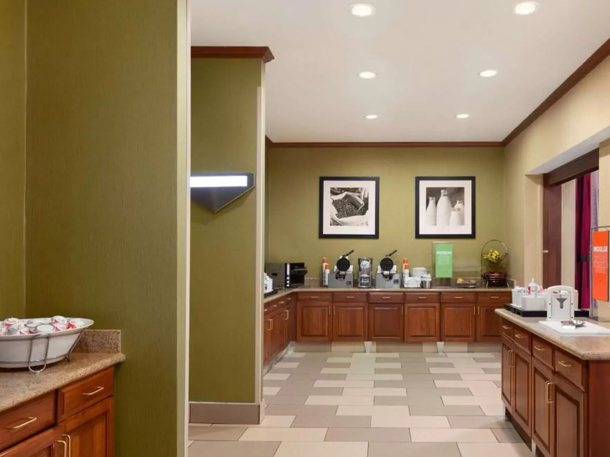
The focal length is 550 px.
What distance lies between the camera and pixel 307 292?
7.63 metres

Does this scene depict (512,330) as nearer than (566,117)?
Yes

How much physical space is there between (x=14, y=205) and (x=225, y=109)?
2107 mm

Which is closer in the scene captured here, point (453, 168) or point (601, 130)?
point (601, 130)

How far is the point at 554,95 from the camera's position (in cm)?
545

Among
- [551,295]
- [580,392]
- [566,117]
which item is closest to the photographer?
[580,392]

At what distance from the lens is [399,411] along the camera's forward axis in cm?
461

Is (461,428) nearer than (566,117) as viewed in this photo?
Yes

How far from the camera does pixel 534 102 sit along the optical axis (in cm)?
583

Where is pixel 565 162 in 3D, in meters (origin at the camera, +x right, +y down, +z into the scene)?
(2.89, -0.73, 5.80)

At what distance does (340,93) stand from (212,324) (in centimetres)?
278

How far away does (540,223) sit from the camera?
6.65 m

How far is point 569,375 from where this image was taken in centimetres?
259

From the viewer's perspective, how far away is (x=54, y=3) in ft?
9.63

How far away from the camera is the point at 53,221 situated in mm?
2846

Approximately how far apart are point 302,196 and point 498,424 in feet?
16.4

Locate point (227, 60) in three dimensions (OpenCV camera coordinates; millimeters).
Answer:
(-592, -1337, 4624)

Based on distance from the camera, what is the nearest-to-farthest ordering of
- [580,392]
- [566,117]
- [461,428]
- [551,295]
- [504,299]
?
[580,392] < [551,295] < [461,428] < [566,117] < [504,299]

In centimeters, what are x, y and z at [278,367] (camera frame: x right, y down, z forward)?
(-31, 170, 668)

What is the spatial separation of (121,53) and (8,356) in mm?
1482

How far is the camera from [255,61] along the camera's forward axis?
459cm

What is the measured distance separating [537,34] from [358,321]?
4.58 metres

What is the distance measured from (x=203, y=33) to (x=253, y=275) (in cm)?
185
